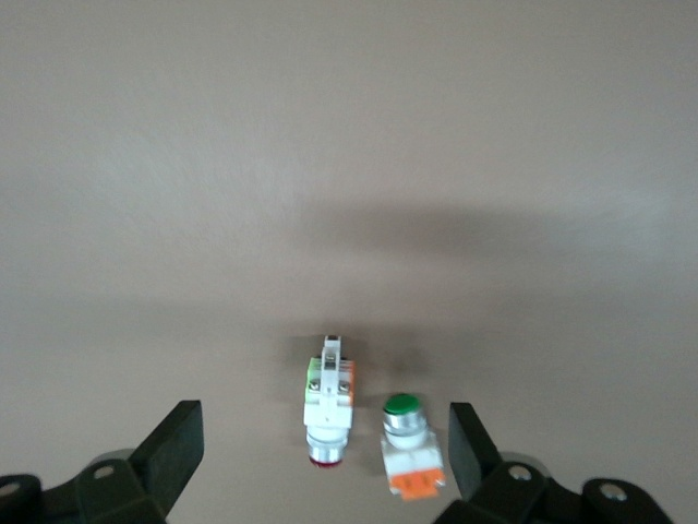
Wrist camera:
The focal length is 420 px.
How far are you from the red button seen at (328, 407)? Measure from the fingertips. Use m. 0.111 m
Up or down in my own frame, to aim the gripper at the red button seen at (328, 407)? down
